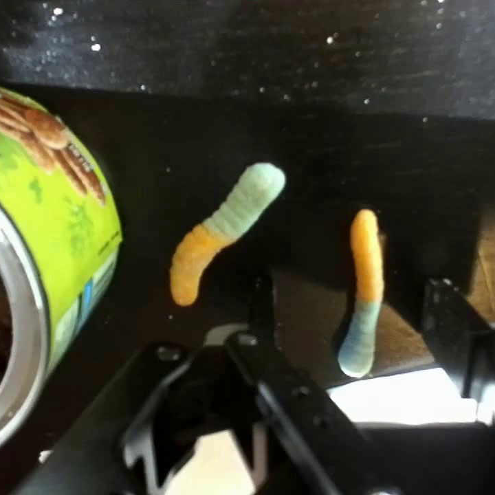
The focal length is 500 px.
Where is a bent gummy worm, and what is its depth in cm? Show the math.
Location: (259, 186)
Opposite edges: (171, 292), (271, 164)
Span in the image = √((271 − 171)² + (292 − 164)²) = 162 px
Real span ≈ 5.0 cm
Distance from the camera = focal length × real span ÷ span in the image = 500 × 5.0 ÷ 162 = 15.4 cm
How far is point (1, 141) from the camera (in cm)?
10.7
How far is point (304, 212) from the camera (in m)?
0.156
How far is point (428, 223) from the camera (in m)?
0.158
